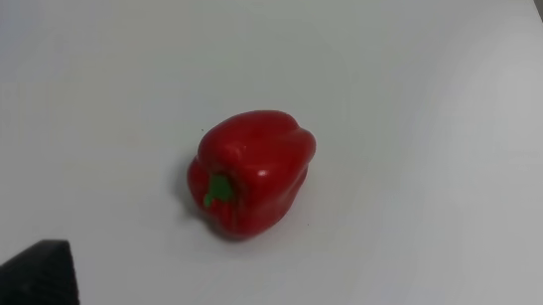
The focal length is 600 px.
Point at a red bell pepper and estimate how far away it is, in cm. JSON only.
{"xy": [248, 169], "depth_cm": 36.7}
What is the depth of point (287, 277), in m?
0.391
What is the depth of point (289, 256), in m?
0.401
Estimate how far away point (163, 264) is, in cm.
39.0
